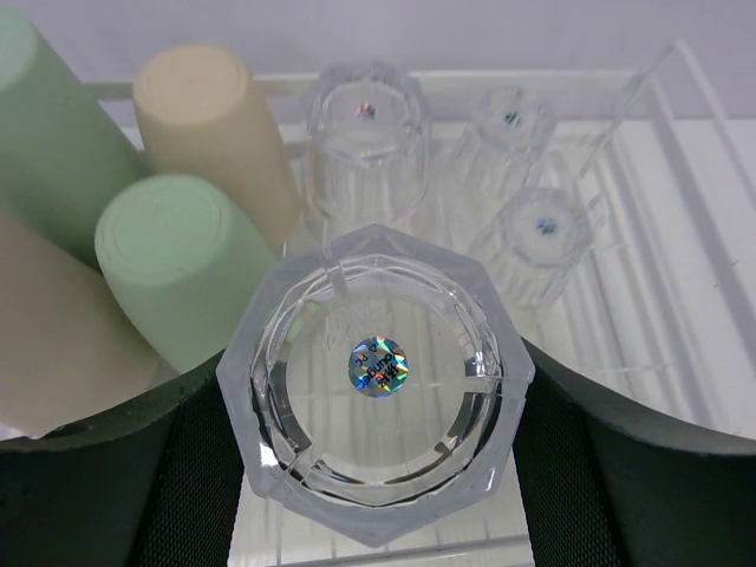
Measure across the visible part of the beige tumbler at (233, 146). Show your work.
Actual span ≈ 6.3 cm
Endpoints: (157, 172), (278, 131)
Apparent span = sqrt((278 - 157)^2 + (172 - 131)^2) = 128 px
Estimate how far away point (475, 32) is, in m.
0.341
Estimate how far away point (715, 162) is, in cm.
40.9
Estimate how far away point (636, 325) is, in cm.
33.7
